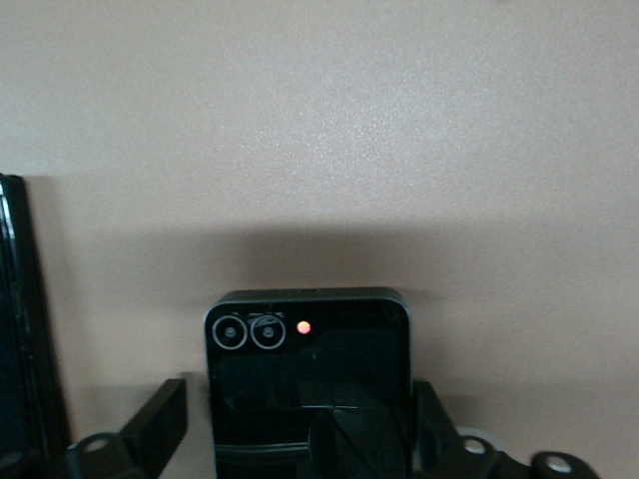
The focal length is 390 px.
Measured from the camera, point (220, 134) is 138 mm away.
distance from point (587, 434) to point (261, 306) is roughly 130 mm
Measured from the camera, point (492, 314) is 140 mm away.
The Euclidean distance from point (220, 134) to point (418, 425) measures 123 mm.
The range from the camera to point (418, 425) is 131 mm.
